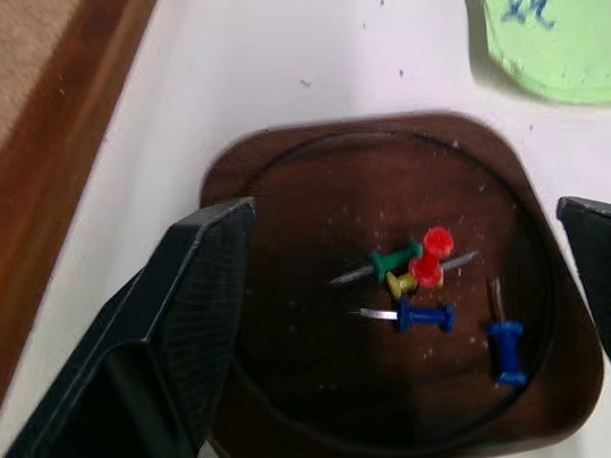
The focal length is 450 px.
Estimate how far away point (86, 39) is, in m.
0.17
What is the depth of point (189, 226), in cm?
7.6
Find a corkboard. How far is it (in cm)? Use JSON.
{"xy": [65, 3], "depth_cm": 19.1}
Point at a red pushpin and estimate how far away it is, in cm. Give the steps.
Location: (438, 243)
Endpoints: (418, 283), (447, 231)
Apparent size = √((447 - 418)² + (283 - 231)²) = 60 px
Physical size ≈ 1.8 cm
Distance = focal length · physical size / apparent size = 450 · 1.8 / 60 = 13.5 cm
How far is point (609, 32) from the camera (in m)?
0.21
